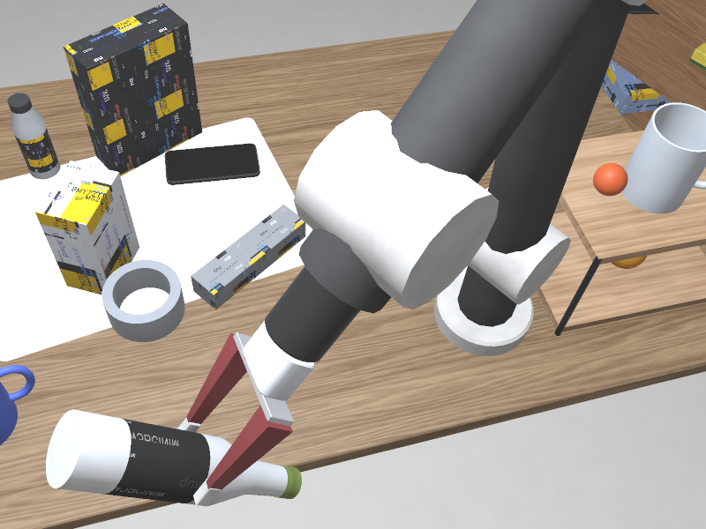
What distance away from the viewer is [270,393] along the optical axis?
590 mm

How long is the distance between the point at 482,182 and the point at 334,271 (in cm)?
73.6

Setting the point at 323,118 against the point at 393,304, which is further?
the point at 323,118

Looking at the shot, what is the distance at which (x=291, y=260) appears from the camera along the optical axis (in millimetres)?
1112

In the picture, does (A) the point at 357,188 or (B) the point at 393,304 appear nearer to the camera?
(A) the point at 357,188

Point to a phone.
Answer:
[212, 164]

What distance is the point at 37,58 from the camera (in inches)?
96.58

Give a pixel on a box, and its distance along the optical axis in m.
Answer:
(88, 225), 0.928 m

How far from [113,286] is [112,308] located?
0.112 ft

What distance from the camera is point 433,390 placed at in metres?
1.001

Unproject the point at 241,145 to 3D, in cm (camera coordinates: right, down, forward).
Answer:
(-18.4, -19.5, 123.3)

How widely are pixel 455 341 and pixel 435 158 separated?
1.791 ft

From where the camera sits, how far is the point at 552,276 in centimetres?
110.9

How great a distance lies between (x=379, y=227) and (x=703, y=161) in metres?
0.570

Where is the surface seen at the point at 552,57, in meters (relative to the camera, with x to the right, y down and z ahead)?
(0.141, -0.147, 0.531)

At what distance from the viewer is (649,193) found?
953 mm

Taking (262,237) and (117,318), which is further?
(262,237)

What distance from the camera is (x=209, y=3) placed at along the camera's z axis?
2.687m

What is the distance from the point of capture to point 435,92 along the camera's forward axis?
53.1 centimetres
